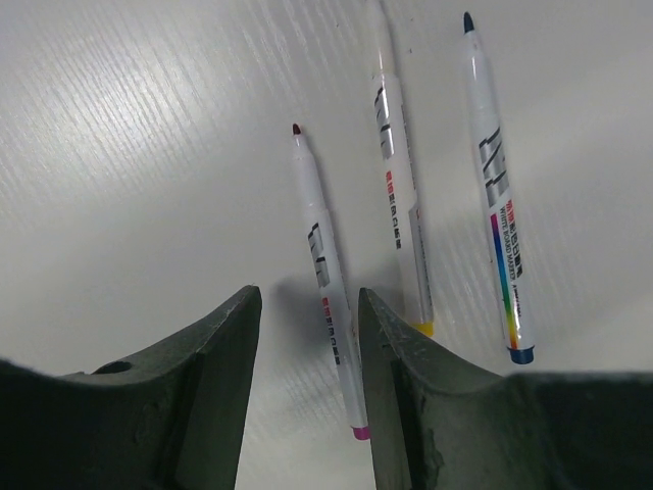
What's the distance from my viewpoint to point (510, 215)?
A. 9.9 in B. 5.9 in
B
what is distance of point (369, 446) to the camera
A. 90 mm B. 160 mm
A
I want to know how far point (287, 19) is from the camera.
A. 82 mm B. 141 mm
B
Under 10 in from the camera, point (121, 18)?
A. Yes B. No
A
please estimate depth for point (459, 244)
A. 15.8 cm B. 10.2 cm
A
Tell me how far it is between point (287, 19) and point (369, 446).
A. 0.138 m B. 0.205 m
A
